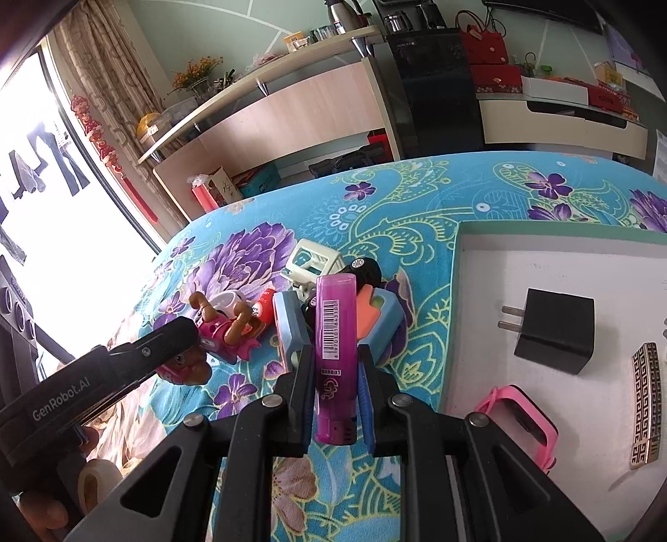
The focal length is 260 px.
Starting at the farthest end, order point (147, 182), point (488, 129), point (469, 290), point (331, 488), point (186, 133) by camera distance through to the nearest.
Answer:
point (186, 133) → point (147, 182) → point (488, 129) → point (469, 290) → point (331, 488)

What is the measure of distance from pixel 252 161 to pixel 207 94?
602mm

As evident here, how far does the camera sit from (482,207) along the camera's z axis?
0.22 m

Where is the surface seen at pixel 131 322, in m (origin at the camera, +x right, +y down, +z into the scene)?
(-0.337, 0.060, 0.329)

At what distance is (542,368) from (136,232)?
1891 mm

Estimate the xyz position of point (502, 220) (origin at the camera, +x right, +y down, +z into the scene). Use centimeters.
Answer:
(13.6, -5.3, 16.6)

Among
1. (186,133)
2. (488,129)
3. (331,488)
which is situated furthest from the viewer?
(186,133)

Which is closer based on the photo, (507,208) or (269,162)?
(507,208)

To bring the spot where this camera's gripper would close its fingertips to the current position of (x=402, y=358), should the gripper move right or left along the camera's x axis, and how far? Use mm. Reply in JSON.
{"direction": "right", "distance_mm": 47}

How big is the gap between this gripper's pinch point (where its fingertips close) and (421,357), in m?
0.07

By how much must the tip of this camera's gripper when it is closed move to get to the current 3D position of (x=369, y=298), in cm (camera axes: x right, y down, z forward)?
(2.6, -2.8, 5.8)

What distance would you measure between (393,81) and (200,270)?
136.3 centimetres

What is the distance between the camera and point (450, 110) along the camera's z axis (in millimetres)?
848

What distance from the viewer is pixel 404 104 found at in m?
1.12

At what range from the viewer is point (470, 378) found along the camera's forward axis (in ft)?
0.44

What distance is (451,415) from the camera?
4.91 inches

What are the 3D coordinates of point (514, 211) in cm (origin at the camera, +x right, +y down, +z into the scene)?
(18.5, -7.7, 20.3)

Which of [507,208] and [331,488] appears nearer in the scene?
[331,488]

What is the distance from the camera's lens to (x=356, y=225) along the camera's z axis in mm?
275

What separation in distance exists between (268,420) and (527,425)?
0.427 feet

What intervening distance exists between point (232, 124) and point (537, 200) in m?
1.62

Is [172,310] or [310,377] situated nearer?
[310,377]

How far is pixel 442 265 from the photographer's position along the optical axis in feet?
0.66

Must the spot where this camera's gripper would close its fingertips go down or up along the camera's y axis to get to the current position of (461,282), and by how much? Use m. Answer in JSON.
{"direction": "up", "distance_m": 0.040}

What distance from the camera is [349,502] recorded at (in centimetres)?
11.0

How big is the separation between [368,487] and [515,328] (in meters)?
0.13

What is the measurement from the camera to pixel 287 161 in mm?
1610
